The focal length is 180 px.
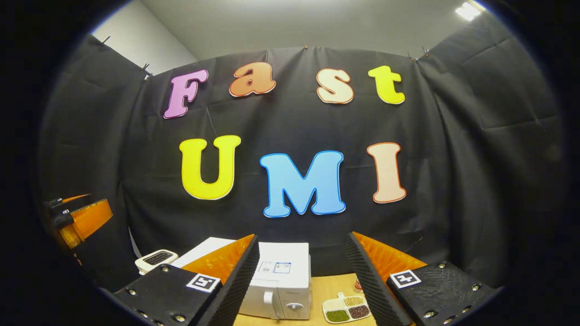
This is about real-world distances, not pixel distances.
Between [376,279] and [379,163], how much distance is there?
703 millimetres

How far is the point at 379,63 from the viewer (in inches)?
29.41

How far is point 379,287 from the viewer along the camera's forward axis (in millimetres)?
60

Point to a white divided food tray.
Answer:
(345, 309)

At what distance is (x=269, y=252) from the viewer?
520mm

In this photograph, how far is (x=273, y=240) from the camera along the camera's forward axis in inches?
26.17

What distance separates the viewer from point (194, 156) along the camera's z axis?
0.71m

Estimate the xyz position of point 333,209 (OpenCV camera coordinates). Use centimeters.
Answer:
(17.3, 21.3, 67.0)

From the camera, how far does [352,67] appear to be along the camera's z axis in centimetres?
75.6

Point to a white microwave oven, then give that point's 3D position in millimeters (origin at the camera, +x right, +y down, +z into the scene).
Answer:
(281, 287), at (-26, 341, 326)

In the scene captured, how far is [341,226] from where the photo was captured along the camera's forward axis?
65.8cm

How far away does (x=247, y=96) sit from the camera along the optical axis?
74.0 cm

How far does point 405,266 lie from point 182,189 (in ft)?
2.75

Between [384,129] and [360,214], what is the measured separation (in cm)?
44.4

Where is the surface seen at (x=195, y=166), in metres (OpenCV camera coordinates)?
(-0.423, 0.015, 0.705)

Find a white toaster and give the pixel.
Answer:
(156,260)

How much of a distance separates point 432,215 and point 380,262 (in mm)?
816
